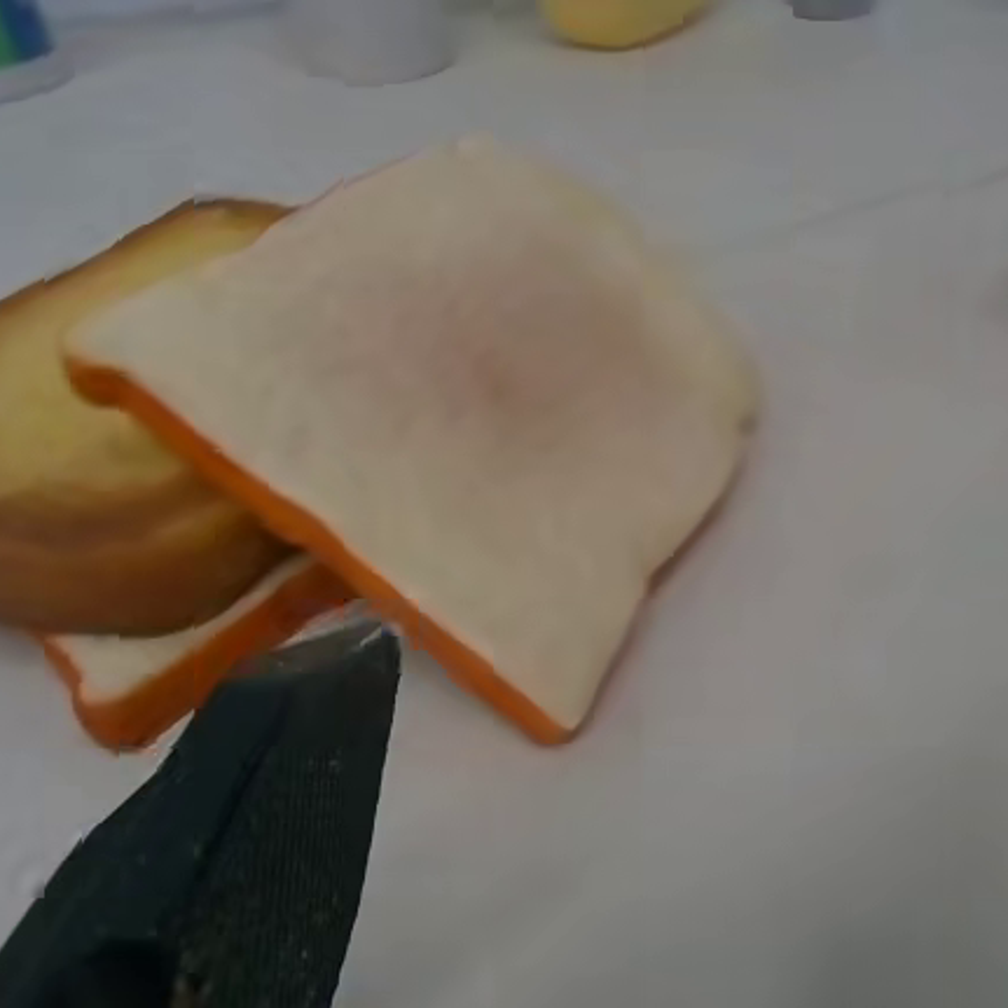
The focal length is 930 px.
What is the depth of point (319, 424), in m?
0.169
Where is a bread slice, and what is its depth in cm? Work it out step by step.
Pixel: (459, 387)
Opposite edges: (264, 236), (675, 550)
Apparent size = sqrt((675 - 264)^2 + (550 - 236)^2) = 517 px
Real size: about 10.6 cm
Distance = focal length * real size / apparent size = 930 * 10.6 / 517 = 19.1 cm
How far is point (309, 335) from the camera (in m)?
0.178
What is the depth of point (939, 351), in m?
0.272
